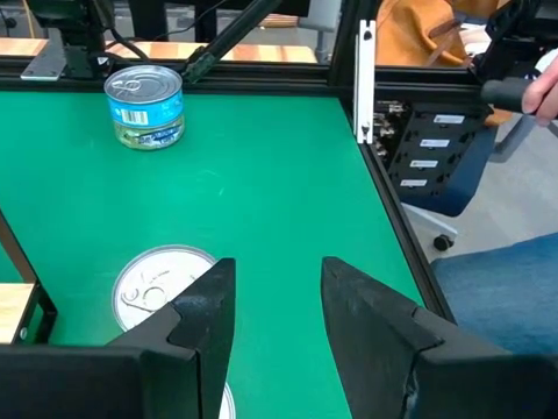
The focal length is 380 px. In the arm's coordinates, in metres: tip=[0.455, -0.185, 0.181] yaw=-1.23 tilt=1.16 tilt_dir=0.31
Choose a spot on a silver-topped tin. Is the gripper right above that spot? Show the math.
Silver-topped tin: pixel (159, 285)
Where the gripper would land: below the picture
Gap right in the picture ≈ -0.058 m
Gap up in the picture ≈ 0.100 m
Picture right, in the arm's axes = (cos(yaw), sin(yaw)) = (cos(-1.23), sin(-1.23)) = (0.334, -0.942)
Picture up, in the arm's axes = (-sin(yaw), cos(yaw)) = (0.942, 0.334)
Move = gap right × picture right + gap up × picture up = -0.058 × (0.334, -0.942) + 0.100 × (0.942, 0.334) = (0.075, 0.088) m
Goal = tip + move = (0.455, -0.185) + (0.075, 0.088) = (0.530, -0.097) m
Distance to move = √(0.075² + 0.088²) = 0.116 m
Lined up (within 0.02 m)? 0.116 ≥ 0.02, so no
